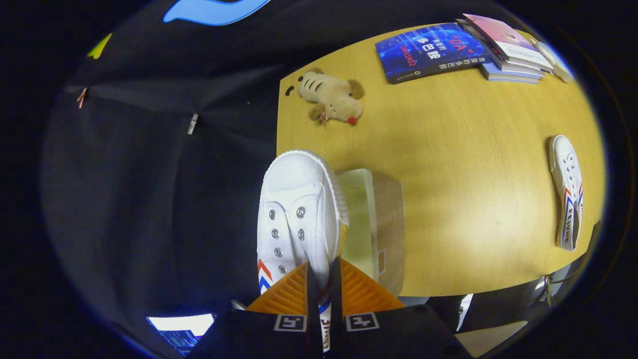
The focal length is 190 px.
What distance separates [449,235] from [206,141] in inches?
41.61

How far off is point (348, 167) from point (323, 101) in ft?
0.661

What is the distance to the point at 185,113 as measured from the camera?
0.804m

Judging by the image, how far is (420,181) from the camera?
352mm

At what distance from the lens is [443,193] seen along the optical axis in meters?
0.319

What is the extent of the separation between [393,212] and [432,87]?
33.6 cm

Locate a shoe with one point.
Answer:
(297, 214)

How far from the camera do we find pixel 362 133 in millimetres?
449

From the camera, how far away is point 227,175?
0.898 m

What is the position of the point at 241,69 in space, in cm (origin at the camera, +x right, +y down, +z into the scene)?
(-34.3, -55.5, 68.3)

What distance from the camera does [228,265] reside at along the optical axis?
30.96 inches

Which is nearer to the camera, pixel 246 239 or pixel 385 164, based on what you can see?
pixel 385 164

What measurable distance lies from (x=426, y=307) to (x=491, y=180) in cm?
34.2

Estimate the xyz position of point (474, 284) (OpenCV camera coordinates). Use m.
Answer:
(0.305, 0.235, 0.235)

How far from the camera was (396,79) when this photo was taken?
38.1 centimetres

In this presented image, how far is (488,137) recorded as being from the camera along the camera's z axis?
264 millimetres

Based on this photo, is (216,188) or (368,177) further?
(216,188)

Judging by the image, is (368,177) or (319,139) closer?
(368,177)
